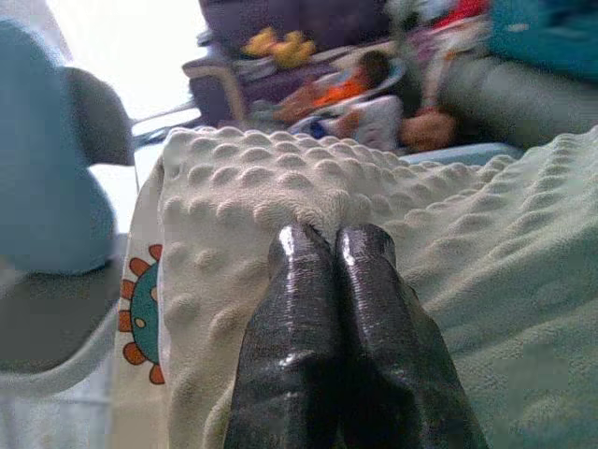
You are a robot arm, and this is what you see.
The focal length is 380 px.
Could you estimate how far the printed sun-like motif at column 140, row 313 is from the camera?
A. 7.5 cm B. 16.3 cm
B
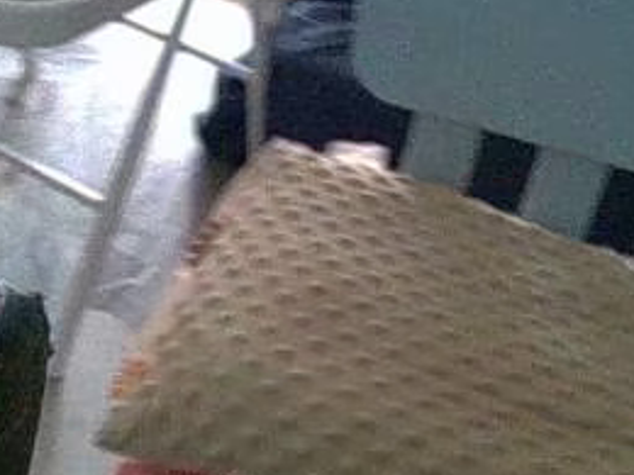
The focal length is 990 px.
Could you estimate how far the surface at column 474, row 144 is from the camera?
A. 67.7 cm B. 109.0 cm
A
